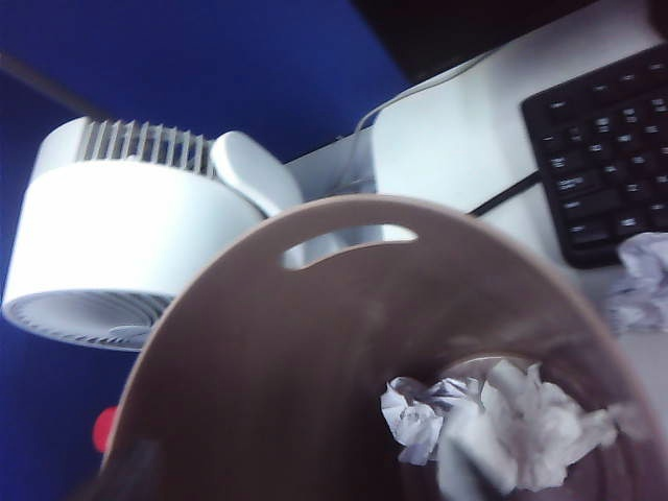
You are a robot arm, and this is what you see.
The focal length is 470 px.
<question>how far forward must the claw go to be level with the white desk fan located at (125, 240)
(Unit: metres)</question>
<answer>0.216</answer>
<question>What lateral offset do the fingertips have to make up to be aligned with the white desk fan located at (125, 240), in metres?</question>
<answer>0.138 to the left</answer>
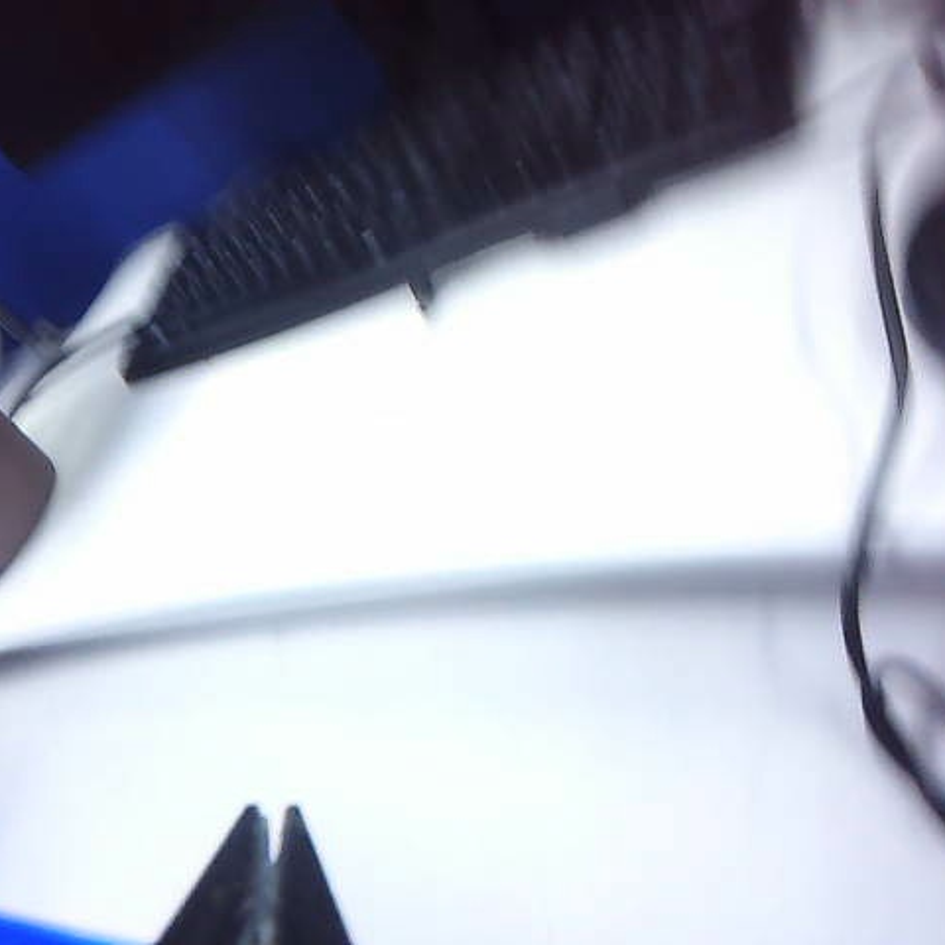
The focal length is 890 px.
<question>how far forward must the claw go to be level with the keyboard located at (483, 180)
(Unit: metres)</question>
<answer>0.403</answer>
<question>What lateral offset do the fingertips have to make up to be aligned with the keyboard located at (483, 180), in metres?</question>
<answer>0.066 to the right</answer>
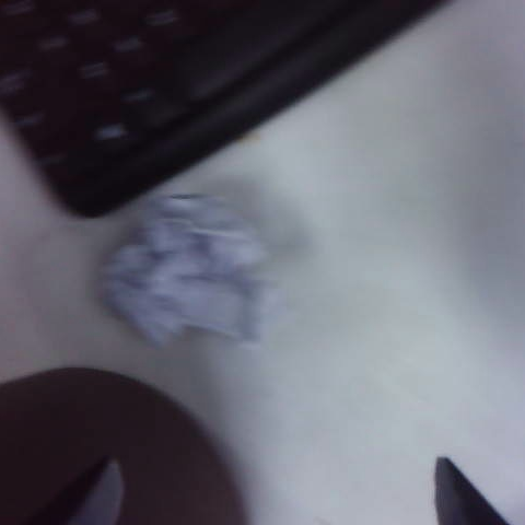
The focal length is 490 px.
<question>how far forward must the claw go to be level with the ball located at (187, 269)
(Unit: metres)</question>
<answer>0.113</answer>
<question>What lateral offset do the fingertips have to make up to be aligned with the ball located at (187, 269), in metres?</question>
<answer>0.047 to the left</answer>
